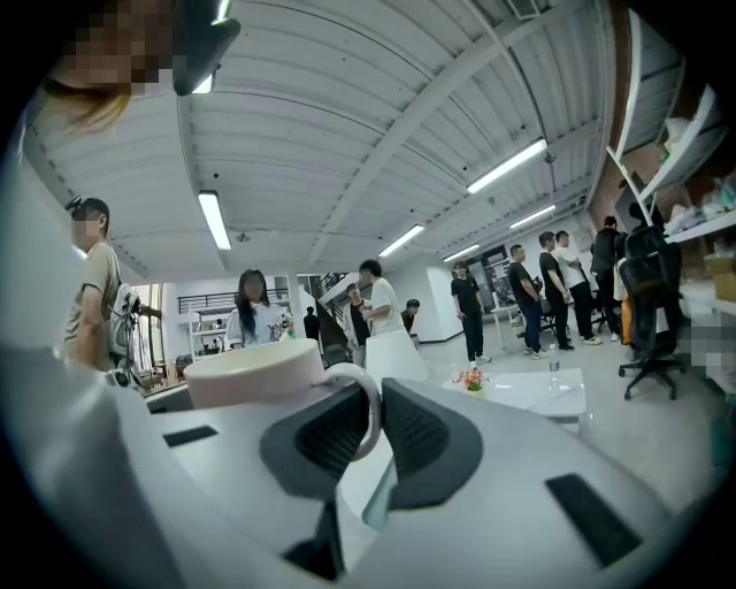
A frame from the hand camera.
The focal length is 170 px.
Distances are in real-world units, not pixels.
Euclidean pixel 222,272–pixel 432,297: 5.84 m
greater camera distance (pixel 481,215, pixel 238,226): pixel 481,215
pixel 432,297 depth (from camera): 5.34 m
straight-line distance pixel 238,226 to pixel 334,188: 1.68 m
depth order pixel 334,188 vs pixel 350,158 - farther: pixel 334,188
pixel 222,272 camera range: 3.32 m
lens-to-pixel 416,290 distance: 5.78 m
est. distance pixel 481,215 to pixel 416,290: 3.03 m
